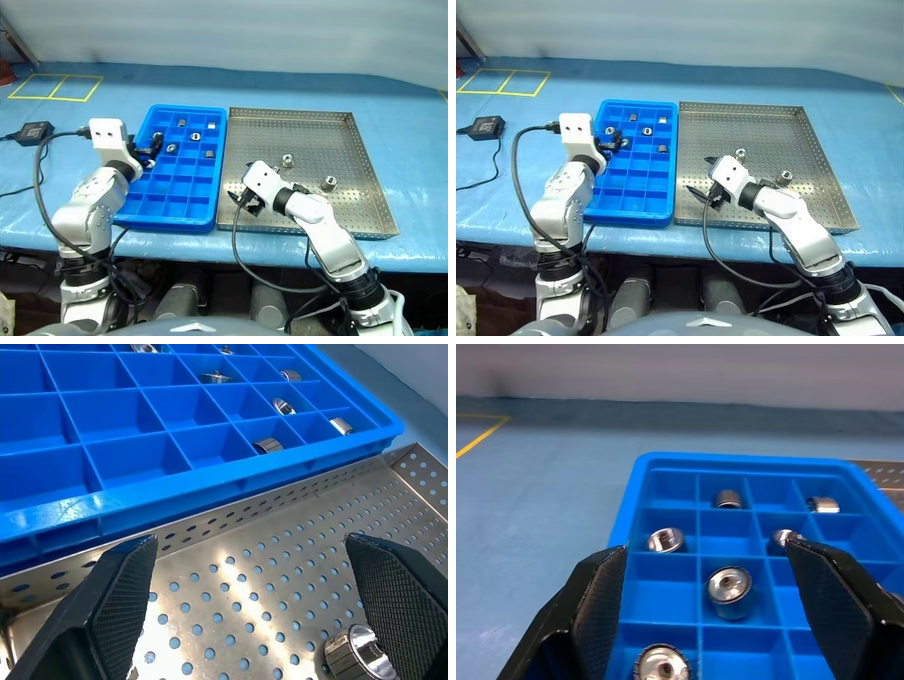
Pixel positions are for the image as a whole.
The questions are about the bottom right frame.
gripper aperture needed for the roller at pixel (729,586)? 3.3 centimeters
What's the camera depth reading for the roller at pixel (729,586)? 20.3 centimeters
